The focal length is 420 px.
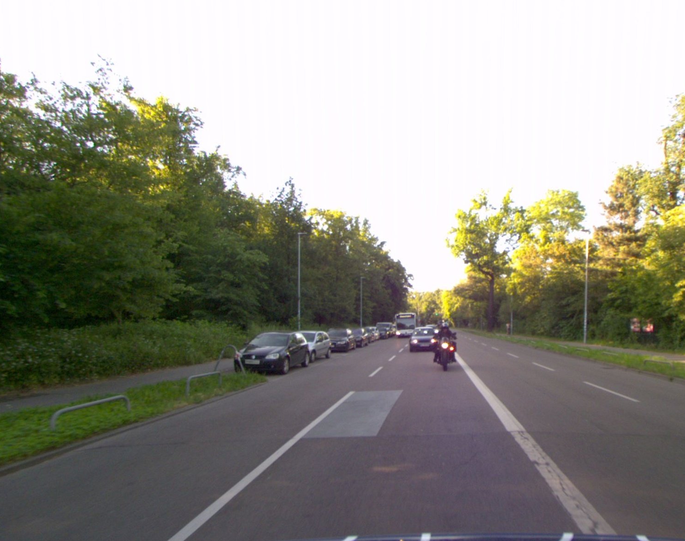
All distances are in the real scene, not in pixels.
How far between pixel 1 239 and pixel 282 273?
22430 millimetres

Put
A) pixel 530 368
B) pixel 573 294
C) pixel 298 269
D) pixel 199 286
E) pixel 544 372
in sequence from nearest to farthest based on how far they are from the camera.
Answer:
1. pixel 544 372
2. pixel 530 368
3. pixel 199 286
4. pixel 573 294
5. pixel 298 269

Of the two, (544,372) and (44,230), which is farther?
(544,372)

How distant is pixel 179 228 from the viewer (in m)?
28.3

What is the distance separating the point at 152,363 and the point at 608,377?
1608cm

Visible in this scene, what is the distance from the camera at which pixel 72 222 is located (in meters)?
12.0

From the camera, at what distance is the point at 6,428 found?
7.81 metres

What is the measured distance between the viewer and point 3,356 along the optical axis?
10943mm

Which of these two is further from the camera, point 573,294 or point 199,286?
point 573,294

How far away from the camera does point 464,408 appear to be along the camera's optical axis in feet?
25.7

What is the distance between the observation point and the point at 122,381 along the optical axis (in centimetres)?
1402

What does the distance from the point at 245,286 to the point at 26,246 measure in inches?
638

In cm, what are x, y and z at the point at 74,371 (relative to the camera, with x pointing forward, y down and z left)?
(1321, 292, 721)

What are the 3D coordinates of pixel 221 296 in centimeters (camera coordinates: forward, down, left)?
(2554, 157, 639)

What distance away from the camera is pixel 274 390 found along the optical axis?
12.1m

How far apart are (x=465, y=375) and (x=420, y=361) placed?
493cm

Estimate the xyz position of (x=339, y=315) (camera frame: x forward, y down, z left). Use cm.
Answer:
(4737, 509, -22)

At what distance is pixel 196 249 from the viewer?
27133 mm

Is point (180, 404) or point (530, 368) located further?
point (530, 368)

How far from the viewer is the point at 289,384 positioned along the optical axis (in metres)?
13.1

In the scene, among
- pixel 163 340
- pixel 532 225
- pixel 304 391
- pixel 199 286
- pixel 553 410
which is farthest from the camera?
pixel 532 225

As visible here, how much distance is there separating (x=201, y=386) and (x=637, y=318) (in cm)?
2551

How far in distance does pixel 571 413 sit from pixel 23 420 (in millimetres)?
9751
